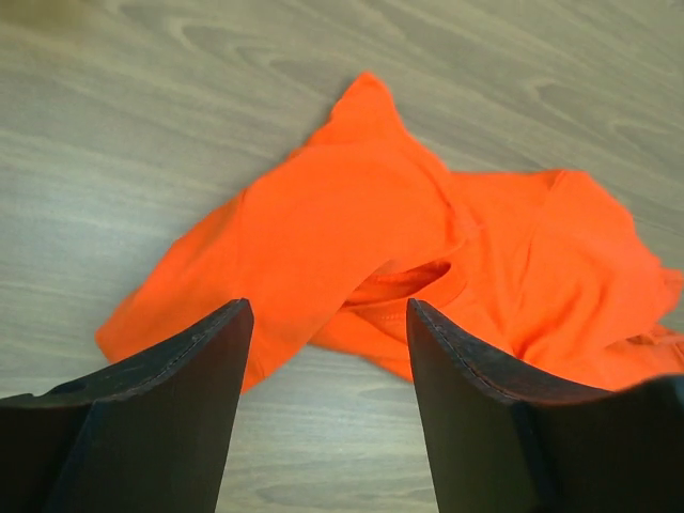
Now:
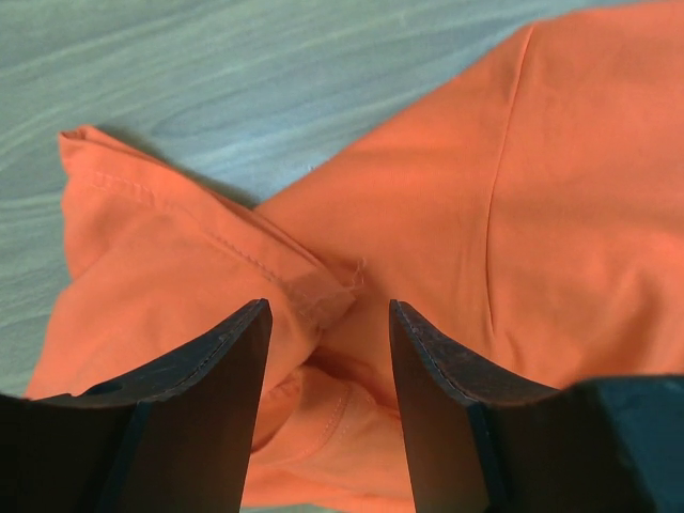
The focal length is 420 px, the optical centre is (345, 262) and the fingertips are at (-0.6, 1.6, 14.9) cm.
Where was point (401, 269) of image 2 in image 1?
[496, 234]
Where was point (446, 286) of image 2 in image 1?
[510, 252]
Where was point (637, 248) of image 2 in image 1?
[579, 268]
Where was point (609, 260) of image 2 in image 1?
[569, 269]
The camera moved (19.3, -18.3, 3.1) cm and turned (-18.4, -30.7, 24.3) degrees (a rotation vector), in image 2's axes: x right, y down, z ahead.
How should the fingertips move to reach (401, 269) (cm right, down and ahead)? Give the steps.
Match in image 1: (496, 234)
Lens distortion: small
With the camera's turn undone = (496, 234) rotated by (18.4, 30.7, -24.3) degrees = (811, -132)
Shift in x = 811 − 401 = 410 px
Pixels from centre = 811 − 345 = 466 px
Depth = (focal length × move right − pixels from centre × move ahead) / shift = (420 × 19.3 − 466 × 3.1) / 410 = (8106 − 1444.6) / 410 = 6661.4 / 410 = 16.2 cm
Right of the camera = (x − centre x) × depth / focal length = (401 − 345) × 16.2 / 420 = 2.2 cm
Down from the camera = (y − centre y) × depth / focal length = (269 − 262) × 16.2 / 420 = 0.3 cm
From the fingertips = (right, down, depth) − fingertips = (2.2, 0.3, 16.2) − (-0.6, 1.6, 14.9) = (2.8, -1.3, 1.3) cm
Would closing now pinch that exact spot? no
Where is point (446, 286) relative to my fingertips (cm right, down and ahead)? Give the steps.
Match in image 1: (510, 252)
Lens distortion: small
With the camera's turn undone = (510, 252) rotated by (18.4, 30.7, -24.3) degrees = (852, -120)
Shift in x = 852 − 446 = 406 px
Pixels from centre = 852 − 345 = 507 px
Depth = (focal length × move right − pixels from centre × move ahead) / shift = (420 × 19.3 − 507 × 3.1) / 406 = (8106 − 1571.7) / 406 = 6534.3 / 406 = 16.1 cm
Right of the camera = (x − centre x) × depth / focal length = (446 − 345) × 16.1 / 420 = 3.9 cm
Down from the camera = (y − centre y) × depth / focal length = (286 − 262) × 16.1 / 420 = 0.9 cm
From the fingertips = (right, down, depth) − fingertips = (3.9, 0.9, 16.1) − (-0.6, 1.6, 14.9) = (4.5, -0.7, 1.2) cm
Would closing now pinch that exact spot? maybe
